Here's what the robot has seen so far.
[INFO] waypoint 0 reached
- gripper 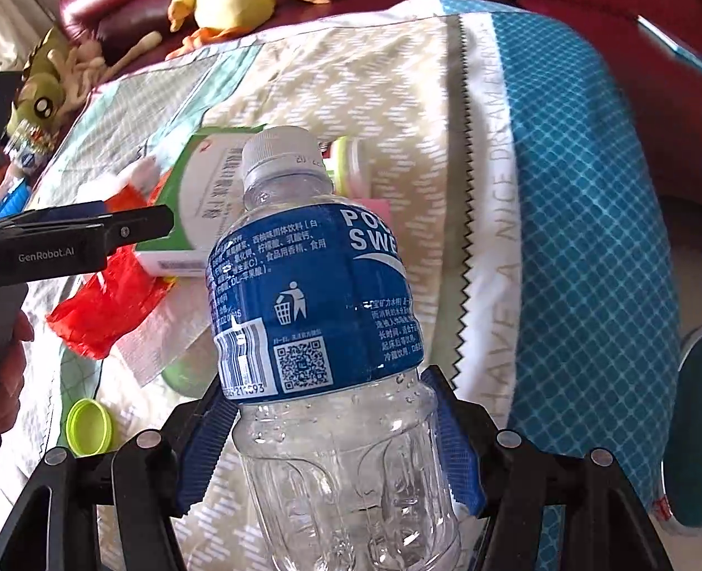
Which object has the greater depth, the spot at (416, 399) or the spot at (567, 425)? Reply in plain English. Looks like the spot at (567, 425).
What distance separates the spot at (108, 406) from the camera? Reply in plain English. Somewhere near 23.9cm.
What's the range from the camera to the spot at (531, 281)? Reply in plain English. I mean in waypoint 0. It's about 21.4cm away.
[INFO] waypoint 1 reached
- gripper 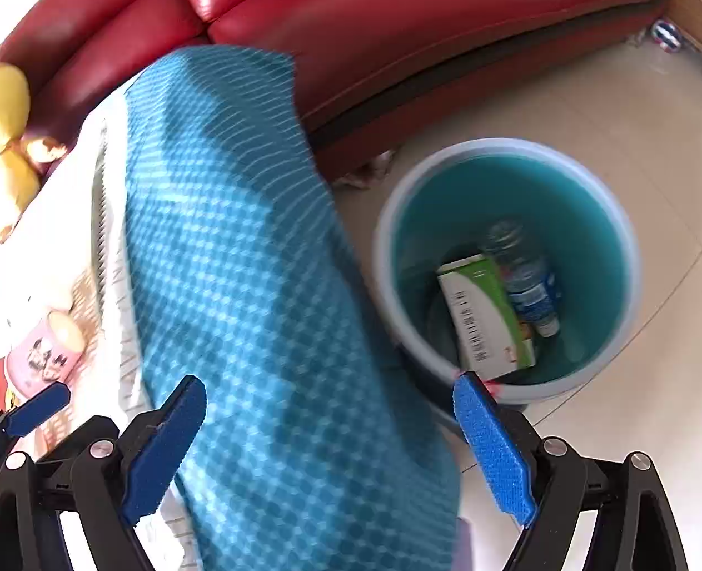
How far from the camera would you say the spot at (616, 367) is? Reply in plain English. The depth is 53.6cm.
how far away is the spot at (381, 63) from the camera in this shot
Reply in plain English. 48.5cm, roughly.
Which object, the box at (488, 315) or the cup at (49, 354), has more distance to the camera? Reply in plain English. The more distant is the box.
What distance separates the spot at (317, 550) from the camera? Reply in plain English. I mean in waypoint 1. 14.7cm or so.
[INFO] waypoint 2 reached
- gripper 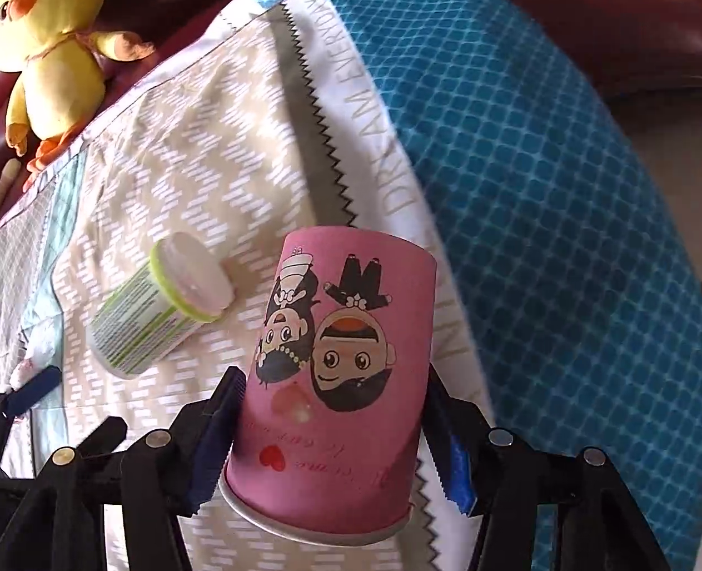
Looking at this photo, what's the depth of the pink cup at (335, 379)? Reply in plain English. The depth is 9.1cm.
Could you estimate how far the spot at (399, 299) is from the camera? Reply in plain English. It's roughly 10.3cm from the lens.
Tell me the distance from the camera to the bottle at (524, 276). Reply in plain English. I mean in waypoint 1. Looks like 35.2cm.
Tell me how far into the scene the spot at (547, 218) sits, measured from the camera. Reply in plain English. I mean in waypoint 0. Roughly 22.5cm from the viewpoint.
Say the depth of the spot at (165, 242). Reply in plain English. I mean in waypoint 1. Roughly 26.0cm from the viewpoint.
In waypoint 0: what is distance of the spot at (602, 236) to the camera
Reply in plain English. I'd say 20.8cm.
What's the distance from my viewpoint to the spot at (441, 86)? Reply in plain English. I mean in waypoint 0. Looks like 28.9cm.
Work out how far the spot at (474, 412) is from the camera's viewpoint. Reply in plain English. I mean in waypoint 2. About 9.1cm from the camera.
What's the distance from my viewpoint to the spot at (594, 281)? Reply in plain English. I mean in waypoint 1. Around 28.1cm.
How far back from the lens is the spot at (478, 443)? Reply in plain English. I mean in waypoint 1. The depth is 9.0cm.
